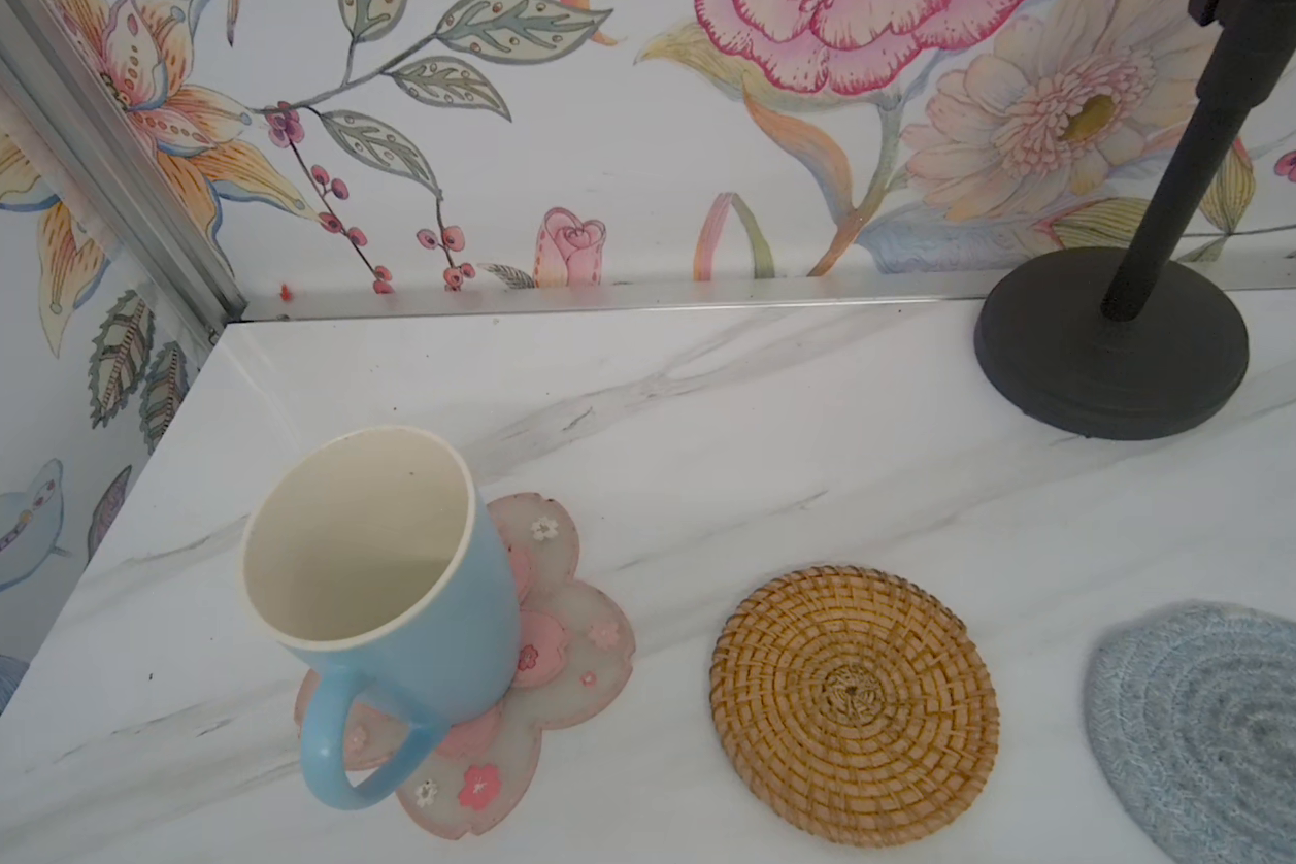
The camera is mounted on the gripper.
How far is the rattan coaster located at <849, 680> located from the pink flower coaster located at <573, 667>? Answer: About 0.114 m.
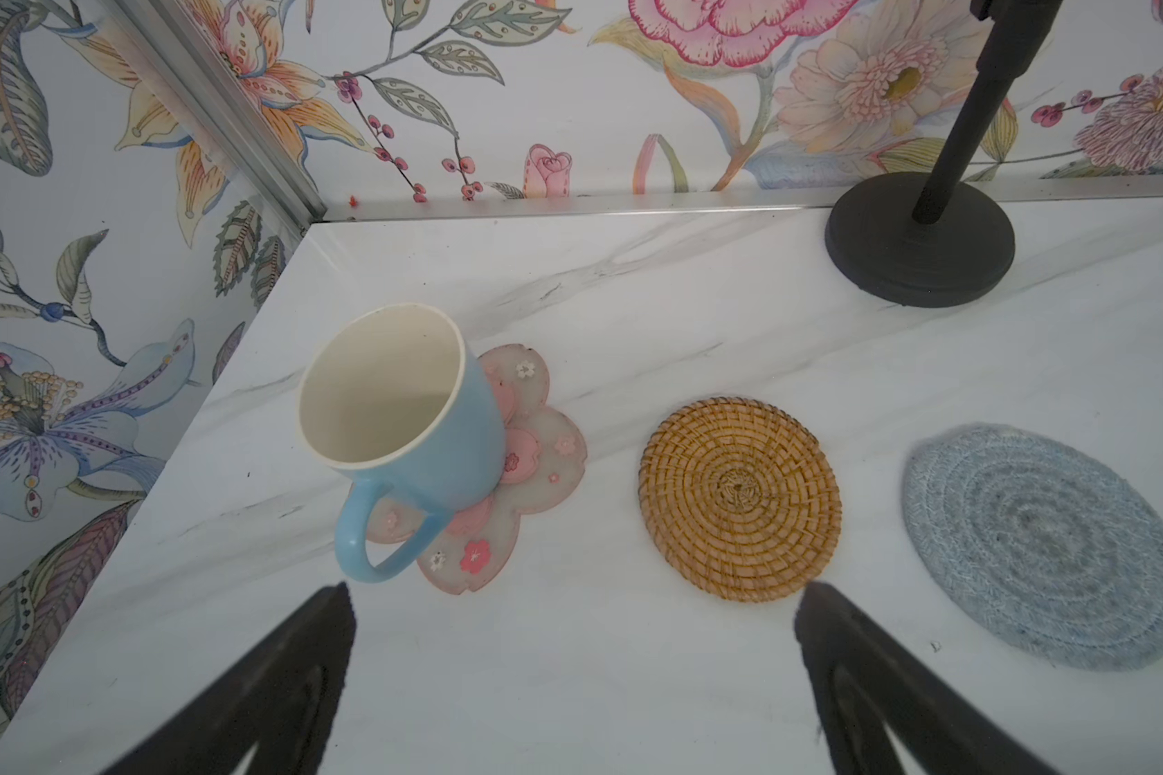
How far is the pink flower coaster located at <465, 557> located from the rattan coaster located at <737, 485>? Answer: About 0.161 m.
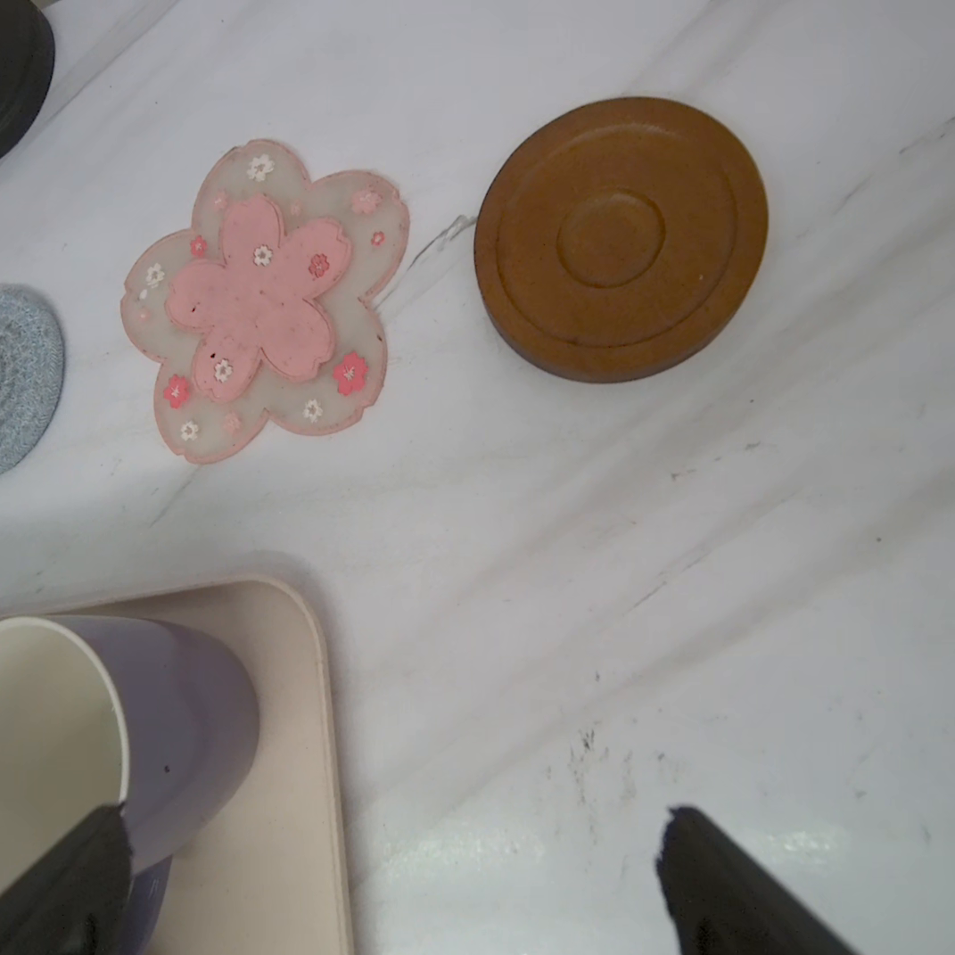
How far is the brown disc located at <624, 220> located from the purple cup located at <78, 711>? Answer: About 0.292 m.
